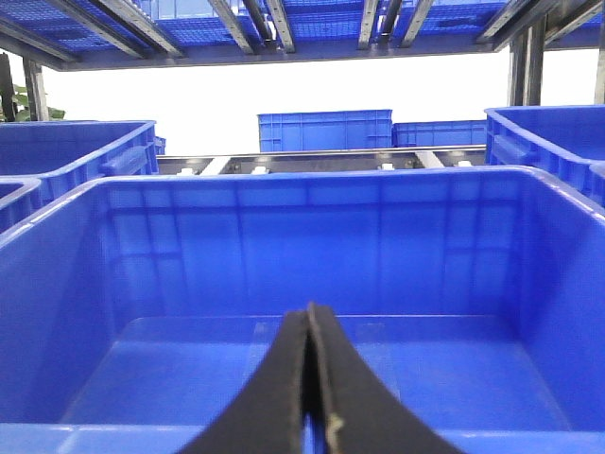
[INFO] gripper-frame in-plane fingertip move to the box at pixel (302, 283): Left 2 millimetres; down 165 millimetres.
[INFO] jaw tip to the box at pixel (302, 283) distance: 371 millimetres.
